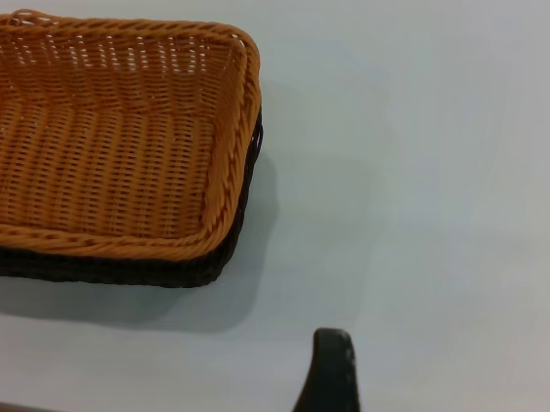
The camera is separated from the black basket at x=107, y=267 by forty-four centimetres.
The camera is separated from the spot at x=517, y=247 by fifty-three centimetres.
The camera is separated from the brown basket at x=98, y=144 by fifty-five centimetres.
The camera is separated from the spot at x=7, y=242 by forty-two centimetres.
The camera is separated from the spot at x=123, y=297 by fifty-one centimetres.
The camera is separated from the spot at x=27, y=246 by forty-one centimetres.
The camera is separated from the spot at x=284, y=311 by fifty centimetres.
